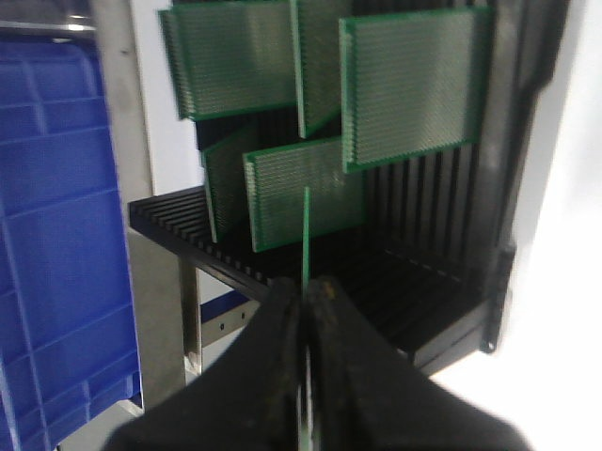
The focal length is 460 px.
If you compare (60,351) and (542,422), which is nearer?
(542,422)

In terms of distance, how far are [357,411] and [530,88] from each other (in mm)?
197

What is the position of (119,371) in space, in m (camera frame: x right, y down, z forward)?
(-0.214, 0.197, 0.548)

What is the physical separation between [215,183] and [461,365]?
0.196 metres

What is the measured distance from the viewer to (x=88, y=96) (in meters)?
0.443

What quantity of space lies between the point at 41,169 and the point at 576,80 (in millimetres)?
415

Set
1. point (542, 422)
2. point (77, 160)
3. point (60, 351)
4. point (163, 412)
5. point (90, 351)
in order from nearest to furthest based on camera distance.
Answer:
1. point (163, 412)
2. point (542, 422)
3. point (77, 160)
4. point (60, 351)
5. point (90, 351)

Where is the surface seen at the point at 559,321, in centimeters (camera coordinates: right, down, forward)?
(13.9, 6.3, 25.1)

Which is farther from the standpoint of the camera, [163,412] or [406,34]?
[406,34]

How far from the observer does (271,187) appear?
256 mm

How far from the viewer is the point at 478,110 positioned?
22.2 cm

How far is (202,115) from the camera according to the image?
266mm

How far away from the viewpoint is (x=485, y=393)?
29.2 cm

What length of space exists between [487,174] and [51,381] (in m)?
0.466

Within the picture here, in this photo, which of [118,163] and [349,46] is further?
[118,163]

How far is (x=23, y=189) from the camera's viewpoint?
407mm

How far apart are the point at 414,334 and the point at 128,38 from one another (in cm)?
39.1

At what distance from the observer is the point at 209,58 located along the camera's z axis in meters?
0.256

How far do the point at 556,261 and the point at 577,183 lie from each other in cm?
4.3

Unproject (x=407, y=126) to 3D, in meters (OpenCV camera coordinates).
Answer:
(0.047, -0.035, 0.206)

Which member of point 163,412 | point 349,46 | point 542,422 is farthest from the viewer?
point 542,422

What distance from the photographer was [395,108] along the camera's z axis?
0.652 ft

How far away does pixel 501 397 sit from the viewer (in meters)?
0.285
